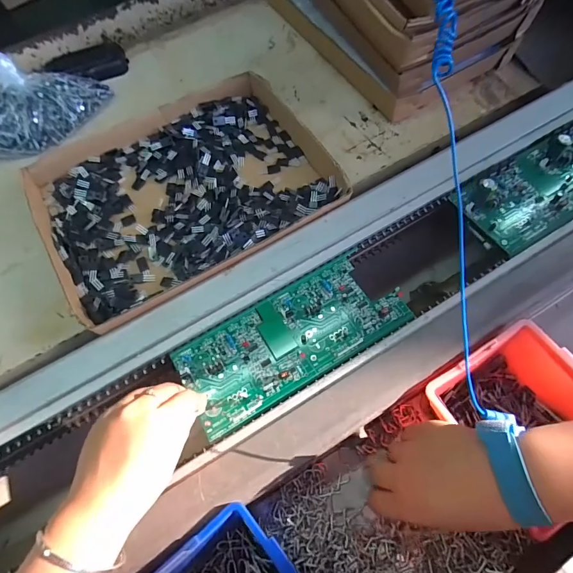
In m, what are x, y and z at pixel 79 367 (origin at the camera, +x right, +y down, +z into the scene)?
(-0.193, 0.076, 0.355)

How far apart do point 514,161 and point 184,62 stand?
1.533 ft

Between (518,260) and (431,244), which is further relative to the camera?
(431,244)

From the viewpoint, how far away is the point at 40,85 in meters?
0.48

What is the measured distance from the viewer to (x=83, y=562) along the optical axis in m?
0.24

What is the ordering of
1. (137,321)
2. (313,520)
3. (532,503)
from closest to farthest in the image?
1. (532,503)
2. (313,520)
3. (137,321)

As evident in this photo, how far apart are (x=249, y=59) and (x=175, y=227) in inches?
12.20

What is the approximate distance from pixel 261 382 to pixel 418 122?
391 millimetres

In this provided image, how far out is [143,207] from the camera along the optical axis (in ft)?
1.45

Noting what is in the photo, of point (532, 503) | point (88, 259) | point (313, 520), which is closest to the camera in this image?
point (532, 503)

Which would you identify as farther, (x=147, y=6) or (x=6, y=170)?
(x=147, y=6)

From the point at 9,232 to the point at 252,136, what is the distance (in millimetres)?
312

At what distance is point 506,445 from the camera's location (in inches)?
9.54

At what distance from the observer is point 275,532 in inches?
12.99

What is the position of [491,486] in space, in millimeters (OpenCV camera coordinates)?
(130, 127, 241)

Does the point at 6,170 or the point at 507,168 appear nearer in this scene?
the point at 507,168

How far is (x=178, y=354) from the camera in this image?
14.42 inches

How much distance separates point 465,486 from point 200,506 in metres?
0.19

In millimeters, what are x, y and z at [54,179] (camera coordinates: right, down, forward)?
(-279, -128, 457)

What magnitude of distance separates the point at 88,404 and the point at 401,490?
28.3 centimetres

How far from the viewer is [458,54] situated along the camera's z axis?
1.602 feet

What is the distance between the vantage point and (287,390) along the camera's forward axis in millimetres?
340

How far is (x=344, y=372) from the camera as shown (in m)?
0.34
